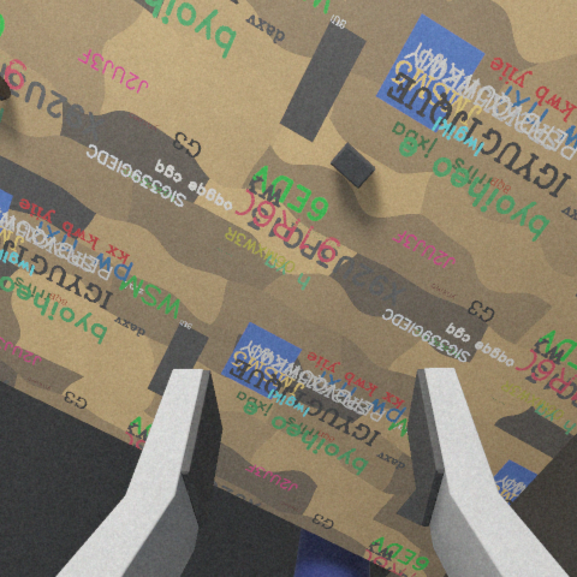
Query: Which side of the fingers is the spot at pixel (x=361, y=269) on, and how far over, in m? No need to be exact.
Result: Approximately 0.03 m right.
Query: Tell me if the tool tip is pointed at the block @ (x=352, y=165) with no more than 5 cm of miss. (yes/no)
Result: no
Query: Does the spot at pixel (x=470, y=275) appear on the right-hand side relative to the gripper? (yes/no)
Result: yes
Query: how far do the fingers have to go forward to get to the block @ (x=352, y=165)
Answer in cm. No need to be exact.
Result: 28 cm forward.
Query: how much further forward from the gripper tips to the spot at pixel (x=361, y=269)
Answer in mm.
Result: About 270 mm along the axis.
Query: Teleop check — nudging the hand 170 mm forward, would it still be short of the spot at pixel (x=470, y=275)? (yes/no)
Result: yes
